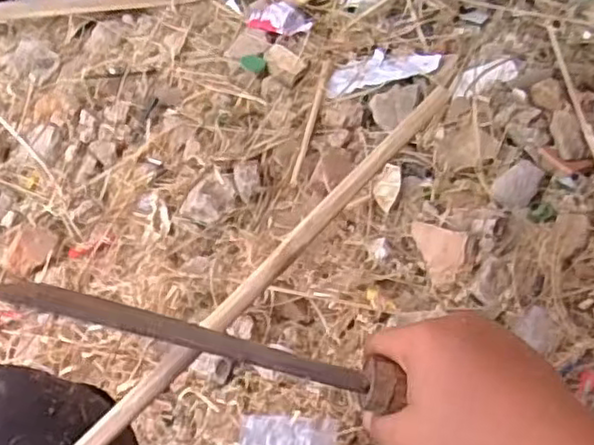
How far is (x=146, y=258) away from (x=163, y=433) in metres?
0.243

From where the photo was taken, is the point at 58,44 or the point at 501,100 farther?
the point at 58,44

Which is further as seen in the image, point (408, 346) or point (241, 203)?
point (241, 203)

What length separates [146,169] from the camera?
1.025 meters

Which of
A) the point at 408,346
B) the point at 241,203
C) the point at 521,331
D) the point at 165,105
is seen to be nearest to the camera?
the point at 408,346

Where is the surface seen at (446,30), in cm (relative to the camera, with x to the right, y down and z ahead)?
(25.7, -33.0, 117.5)

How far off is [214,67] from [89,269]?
41.9cm

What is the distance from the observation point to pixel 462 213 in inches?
35.40

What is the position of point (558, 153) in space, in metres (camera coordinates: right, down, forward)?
(0.367, -0.097, 0.957)

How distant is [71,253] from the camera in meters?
0.956

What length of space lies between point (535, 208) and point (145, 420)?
0.572 metres

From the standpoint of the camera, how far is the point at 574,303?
2.697ft

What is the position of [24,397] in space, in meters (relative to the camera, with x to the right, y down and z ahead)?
(-0.160, 0.103, 0.403)

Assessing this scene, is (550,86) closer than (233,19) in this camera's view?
Yes

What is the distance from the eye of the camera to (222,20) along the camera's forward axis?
123.8 centimetres

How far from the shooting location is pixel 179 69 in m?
1.161

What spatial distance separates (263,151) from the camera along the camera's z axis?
1026 mm

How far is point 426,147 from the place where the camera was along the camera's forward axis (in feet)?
3.251

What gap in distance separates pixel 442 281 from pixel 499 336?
488mm

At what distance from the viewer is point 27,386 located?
1.352ft

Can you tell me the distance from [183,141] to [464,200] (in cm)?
43.2

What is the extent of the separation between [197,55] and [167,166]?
0.255m

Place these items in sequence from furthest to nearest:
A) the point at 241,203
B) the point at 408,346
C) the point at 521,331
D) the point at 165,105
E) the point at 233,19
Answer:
the point at 233,19 → the point at 165,105 → the point at 241,203 → the point at 521,331 → the point at 408,346
